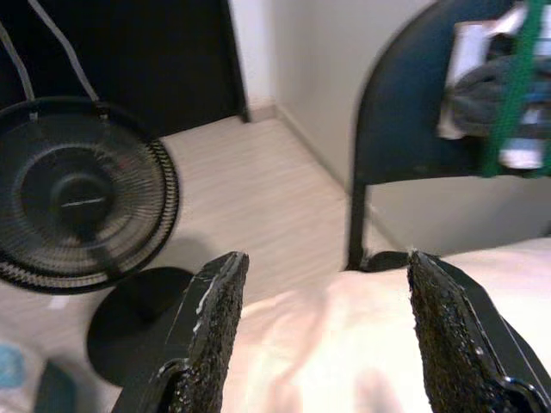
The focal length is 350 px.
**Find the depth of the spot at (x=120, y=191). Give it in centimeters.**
62.5 cm.

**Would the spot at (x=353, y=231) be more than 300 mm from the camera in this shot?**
Yes.

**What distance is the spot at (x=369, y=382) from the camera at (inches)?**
10.7 in.

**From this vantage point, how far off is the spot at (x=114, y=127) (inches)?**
23.2 in.

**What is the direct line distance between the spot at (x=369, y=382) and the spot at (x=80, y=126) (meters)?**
0.554 m.

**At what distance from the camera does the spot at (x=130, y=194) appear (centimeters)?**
63.8 cm.

